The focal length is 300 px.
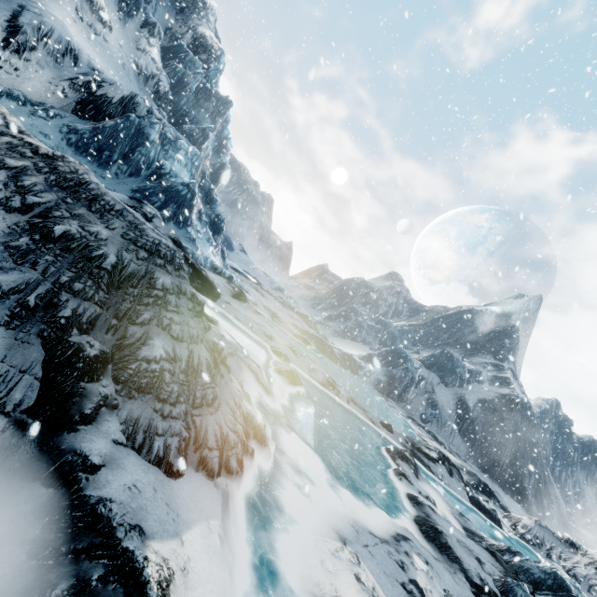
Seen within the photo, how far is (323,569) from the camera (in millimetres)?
3023

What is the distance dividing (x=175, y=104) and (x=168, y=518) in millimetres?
35336

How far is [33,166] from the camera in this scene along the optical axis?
3594 millimetres

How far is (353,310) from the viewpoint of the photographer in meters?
51.2

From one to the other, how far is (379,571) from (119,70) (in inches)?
1173

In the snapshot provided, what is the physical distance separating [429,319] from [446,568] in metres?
59.3

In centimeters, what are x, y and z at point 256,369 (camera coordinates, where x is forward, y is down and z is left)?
(705, 169, 98)

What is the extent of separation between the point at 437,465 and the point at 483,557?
7274 mm

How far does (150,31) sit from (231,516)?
119 feet

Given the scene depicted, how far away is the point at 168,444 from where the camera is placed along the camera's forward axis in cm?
270

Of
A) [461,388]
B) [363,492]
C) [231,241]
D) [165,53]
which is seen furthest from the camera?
[231,241]

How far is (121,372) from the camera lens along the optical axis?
276cm

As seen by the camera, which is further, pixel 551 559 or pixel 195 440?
pixel 551 559

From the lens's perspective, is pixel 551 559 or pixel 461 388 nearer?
pixel 551 559

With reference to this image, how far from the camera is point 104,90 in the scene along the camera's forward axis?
47.2 ft

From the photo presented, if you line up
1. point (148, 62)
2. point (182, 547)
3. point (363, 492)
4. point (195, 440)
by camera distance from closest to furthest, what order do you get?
point (182, 547) < point (195, 440) < point (363, 492) < point (148, 62)

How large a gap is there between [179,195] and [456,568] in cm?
1656

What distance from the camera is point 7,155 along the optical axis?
3.55m

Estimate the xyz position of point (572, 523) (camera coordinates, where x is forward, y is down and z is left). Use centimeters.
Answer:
(4953, 3738, -4543)

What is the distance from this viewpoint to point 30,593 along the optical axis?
148cm

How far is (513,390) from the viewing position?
40.9 m

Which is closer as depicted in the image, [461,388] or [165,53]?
[165,53]

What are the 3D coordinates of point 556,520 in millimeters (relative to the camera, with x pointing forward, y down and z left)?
(31234, 23182, -26988)
